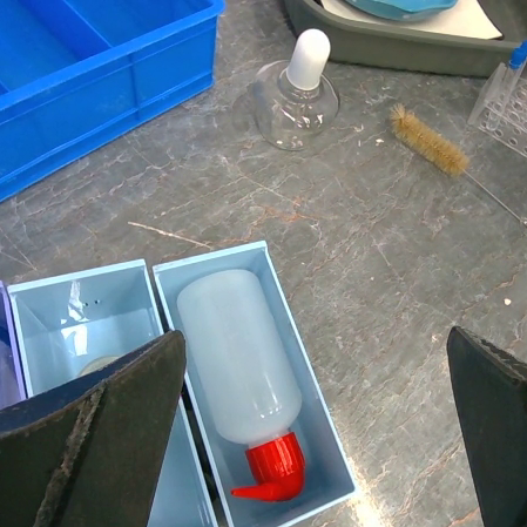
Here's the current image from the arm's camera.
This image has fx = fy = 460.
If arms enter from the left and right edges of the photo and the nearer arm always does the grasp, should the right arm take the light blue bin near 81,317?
No.
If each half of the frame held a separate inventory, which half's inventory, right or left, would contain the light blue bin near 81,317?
Left.
